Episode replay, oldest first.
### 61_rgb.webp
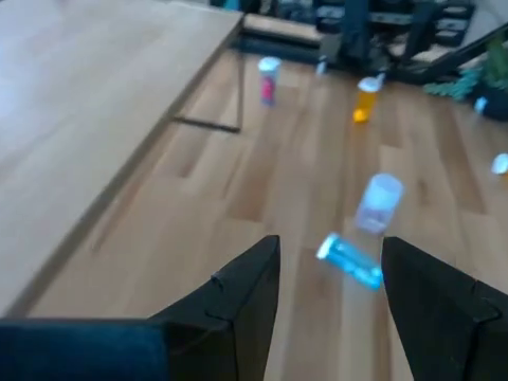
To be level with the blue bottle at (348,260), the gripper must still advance 7.3 in.
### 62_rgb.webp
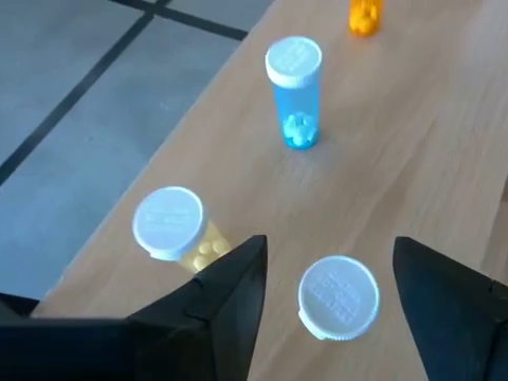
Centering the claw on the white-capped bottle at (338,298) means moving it 0.0 in right and 0.6 in down.
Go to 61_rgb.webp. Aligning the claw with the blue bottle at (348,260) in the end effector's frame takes 1.1 in right and 4.5 in down.
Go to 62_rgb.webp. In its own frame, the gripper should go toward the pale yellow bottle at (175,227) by 2.3 in left and 0.0 in up.
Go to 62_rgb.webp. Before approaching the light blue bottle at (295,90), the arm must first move 0.6 in left and 1.8 in up.
